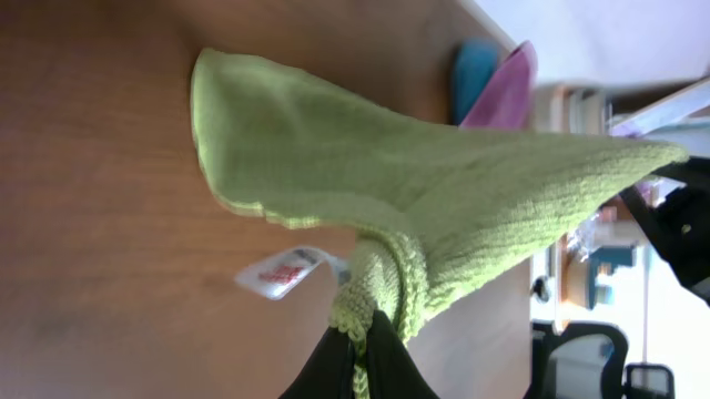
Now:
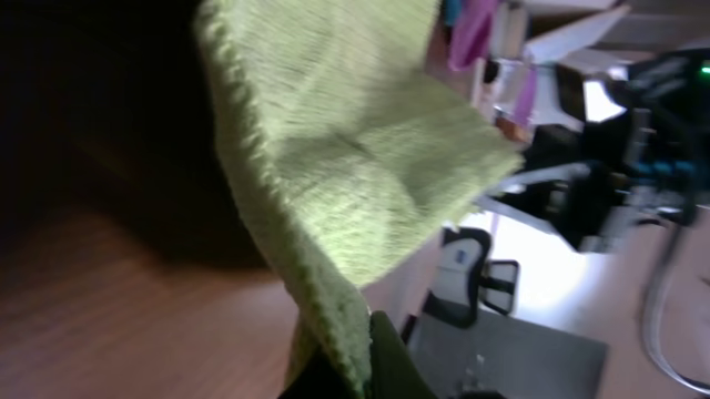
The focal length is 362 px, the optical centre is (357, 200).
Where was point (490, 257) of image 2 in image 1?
[631, 360]
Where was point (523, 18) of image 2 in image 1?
[599, 104]
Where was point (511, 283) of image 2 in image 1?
[666, 394]
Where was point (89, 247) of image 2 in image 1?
out of view
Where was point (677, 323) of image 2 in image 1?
out of view
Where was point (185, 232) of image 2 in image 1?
out of view
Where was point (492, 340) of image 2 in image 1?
out of view
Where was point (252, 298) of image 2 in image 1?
out of view
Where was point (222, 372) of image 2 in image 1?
out of view
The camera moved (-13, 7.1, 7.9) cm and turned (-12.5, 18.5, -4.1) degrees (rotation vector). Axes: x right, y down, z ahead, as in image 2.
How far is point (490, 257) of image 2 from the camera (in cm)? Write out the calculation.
Same point in image 1: (631, 360)
Lens distortion: small
Corrected for the turn = (631, 360) rotated by (12.5, -18.5, 4.1) degrees = (461, 267)
Parallax in x = 461 - 490 = -29 px
Pixels from centre = 461 - 357 = 104 px
Depth = (focal length * move right - pixels from centre * move ahead) / parallax = (362 * (-13) - 104 * 7.9) / (-29) = (-4706 - 821.6) / (-29) = -5527.6 / (-29) = 190.6 cm
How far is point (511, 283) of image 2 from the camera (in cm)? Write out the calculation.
Same point in image 1: (666, 394)
Lens distortion: small
Corrected for the turn = (666, 394) rotated by (12.5, -18.5, 4.1) degrees = (480, 291)
Parallax in x = 480 - 511 = -31 px
Pixels from centre = 480 - 357 = 123 px
Depth = (focal length * move right - pixels from centre * move ahead) / parallax = (362 * (-13) - 123 * 7.9) / (-31) = (-4706 - 971.7) / (-31) = -5677.7 / (-31) = 183.2 cm
